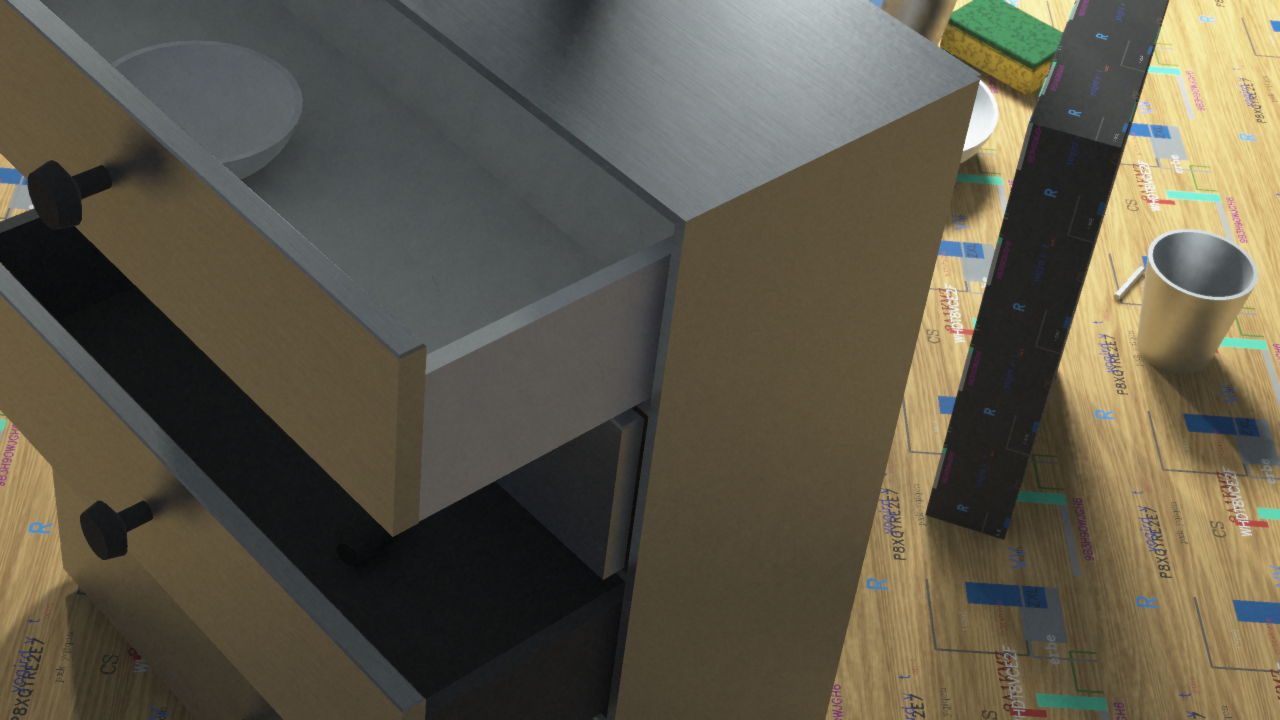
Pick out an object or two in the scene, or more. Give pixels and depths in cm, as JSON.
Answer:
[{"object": "cup", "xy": [1184, 316], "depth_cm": 151.4}, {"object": "sponge", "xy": [1002, 42], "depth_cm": 179.2}]

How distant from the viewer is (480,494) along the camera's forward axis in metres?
1.117

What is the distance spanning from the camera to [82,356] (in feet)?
3.394

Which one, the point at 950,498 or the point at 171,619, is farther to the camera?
the point at 950,498

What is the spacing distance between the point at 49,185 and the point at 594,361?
22.4cm

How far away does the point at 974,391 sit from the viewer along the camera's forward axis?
135.1cm

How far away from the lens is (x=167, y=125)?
0.847 meters

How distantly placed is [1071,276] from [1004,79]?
558mm

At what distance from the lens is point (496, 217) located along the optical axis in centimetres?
96.7

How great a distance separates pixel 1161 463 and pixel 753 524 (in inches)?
22.48

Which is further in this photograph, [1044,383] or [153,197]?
[1044,383]

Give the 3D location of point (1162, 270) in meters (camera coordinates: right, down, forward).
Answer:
(0.367, -0.063, 1.562)

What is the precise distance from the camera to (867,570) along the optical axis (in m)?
1.388

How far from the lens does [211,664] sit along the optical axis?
119.0 cm

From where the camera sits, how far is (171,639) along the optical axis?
1.222m

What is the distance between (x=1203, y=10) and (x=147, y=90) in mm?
1184

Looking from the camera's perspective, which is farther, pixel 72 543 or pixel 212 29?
pixel 72 543

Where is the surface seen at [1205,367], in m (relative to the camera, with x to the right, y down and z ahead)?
(0.398, 0.005, 1.564)
